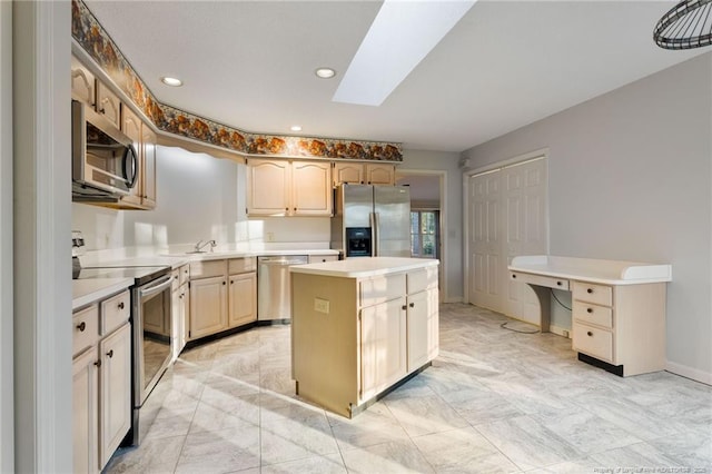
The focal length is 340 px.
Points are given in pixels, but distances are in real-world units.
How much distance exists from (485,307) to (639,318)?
7.72ft

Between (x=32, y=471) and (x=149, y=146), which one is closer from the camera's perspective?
(x=32, y=471)

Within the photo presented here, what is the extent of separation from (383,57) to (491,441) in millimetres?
2882

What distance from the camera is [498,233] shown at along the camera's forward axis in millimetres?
4719

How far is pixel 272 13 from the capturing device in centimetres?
202

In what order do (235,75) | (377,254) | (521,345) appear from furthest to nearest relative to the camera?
(377,254) > (521,345) > (235,75)

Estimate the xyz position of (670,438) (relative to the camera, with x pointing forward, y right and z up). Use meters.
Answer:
(1.86, 1.71, -1.10)

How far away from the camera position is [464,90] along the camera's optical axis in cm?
321

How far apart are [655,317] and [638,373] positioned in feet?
1.55

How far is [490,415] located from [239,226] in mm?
3552

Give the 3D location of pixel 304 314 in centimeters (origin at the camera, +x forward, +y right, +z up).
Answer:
(236, -36, -53)

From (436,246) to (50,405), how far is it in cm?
1095

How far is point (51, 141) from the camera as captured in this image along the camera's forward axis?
25.0 inches

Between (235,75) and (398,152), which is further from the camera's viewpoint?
(398,152)

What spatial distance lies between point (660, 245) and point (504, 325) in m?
1.79

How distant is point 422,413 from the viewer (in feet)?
7.06

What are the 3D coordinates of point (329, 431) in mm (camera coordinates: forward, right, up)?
(1972, -150, -1117)

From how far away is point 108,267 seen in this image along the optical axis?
7.50 ft

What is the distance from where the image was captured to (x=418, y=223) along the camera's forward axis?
10805mm

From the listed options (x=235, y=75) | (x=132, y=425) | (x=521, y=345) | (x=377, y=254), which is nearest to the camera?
(x=132, y=425)

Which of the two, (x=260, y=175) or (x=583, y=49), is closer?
(x=583, y=49)

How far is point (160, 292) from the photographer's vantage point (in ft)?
7.22

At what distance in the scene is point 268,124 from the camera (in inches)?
161
